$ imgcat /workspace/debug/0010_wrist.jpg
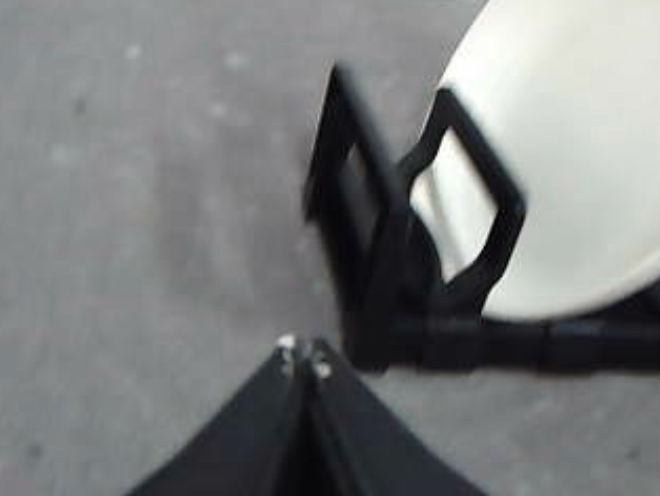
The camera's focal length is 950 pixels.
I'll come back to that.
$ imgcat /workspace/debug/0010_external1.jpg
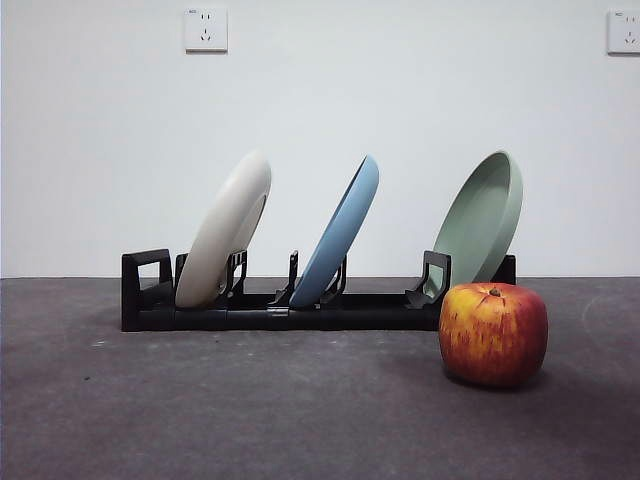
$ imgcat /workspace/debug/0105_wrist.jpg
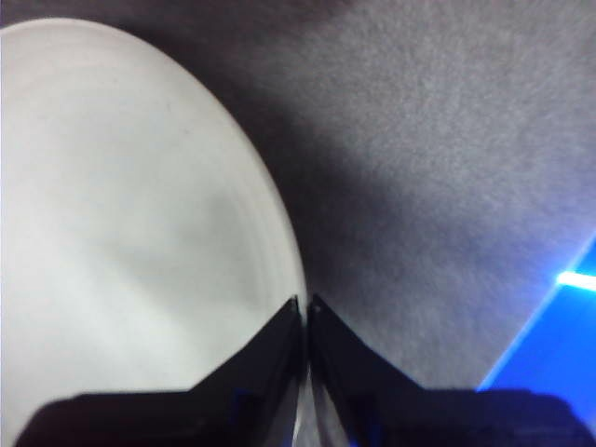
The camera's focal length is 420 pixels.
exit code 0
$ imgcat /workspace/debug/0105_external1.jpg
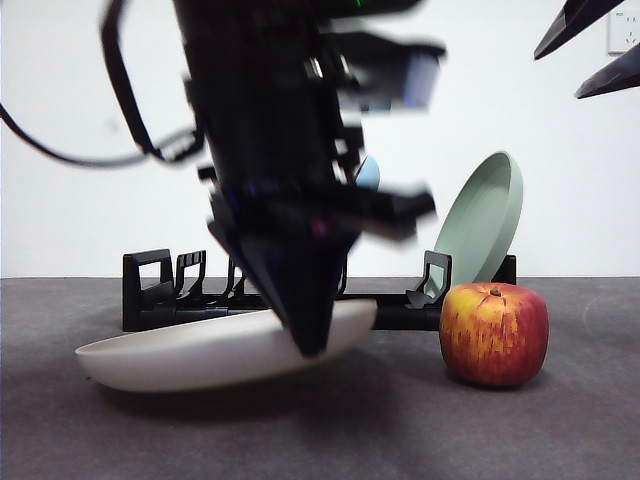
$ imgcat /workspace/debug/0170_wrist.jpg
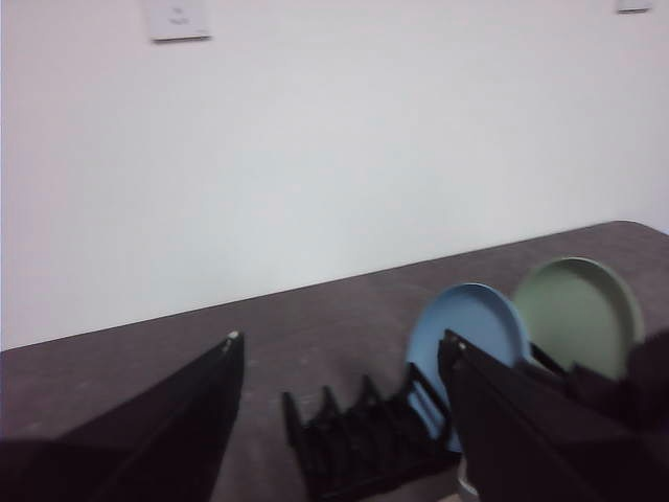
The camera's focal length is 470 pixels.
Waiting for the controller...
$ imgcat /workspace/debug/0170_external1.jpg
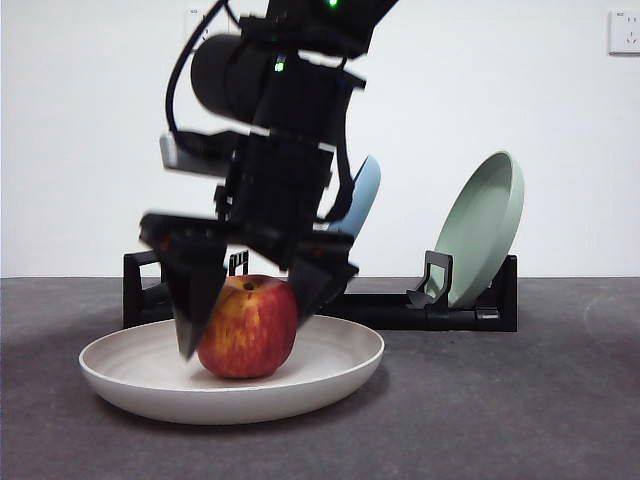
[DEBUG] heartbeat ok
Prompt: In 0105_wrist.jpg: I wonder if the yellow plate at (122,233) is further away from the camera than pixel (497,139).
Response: Yes.

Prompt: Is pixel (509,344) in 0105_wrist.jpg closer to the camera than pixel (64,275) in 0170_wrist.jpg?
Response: Yes.

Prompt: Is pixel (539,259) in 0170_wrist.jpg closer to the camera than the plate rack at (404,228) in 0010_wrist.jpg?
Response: No.

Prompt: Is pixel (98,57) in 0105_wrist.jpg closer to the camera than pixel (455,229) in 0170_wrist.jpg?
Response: Yes.

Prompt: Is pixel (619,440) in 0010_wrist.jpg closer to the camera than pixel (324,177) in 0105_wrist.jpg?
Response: No.

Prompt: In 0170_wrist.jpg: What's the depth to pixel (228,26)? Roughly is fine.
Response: 71 cm.

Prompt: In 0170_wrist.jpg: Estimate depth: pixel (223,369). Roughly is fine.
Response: 11 cm.

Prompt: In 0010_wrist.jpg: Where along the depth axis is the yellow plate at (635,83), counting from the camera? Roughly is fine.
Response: 40 cm.

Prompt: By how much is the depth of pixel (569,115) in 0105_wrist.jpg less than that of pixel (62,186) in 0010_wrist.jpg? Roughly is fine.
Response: 29 cm.

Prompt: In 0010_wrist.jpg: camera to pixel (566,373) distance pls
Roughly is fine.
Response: 40 cm.

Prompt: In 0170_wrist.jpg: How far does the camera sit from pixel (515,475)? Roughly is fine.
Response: 9 cm.

